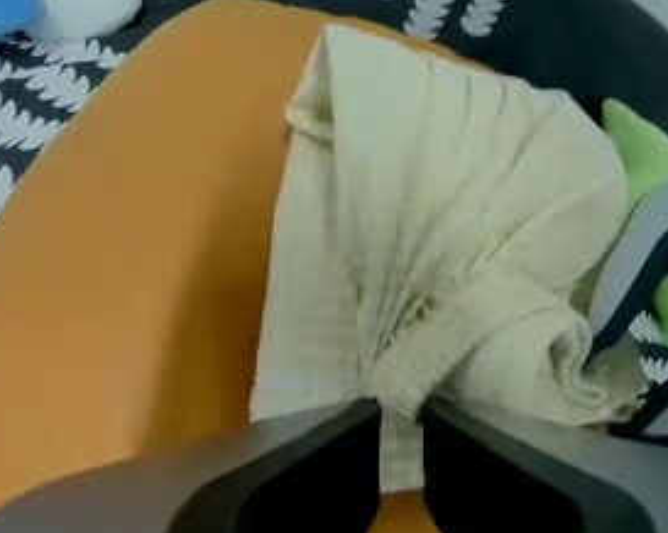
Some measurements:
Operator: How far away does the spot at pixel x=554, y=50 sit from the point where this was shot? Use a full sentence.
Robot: The z-distance from the camera to the spot at pixel x=554, y=50 is 15.8 in.
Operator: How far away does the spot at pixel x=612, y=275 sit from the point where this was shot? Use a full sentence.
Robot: The z-distance from the camera to the spot at pixel x=612, y=275 is 5.6 in.
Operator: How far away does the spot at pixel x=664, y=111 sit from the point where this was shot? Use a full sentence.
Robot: The z-distance from the camera to the spot at pixel x=664, y=111 is 17.0 in.
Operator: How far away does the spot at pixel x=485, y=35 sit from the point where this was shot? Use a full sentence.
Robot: The z-distance from the camera to the spot at pixel x=485, y=35 is 16.1 in.
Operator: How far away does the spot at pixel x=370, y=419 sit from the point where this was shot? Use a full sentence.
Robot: The z-distance from the camera to the spot at pixel x=370, y=419 is 3.8 in.
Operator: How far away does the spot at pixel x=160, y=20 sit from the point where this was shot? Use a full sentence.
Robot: The z-distance from the camera to the spot at pixel x=160, y=20 is 16.0 in.
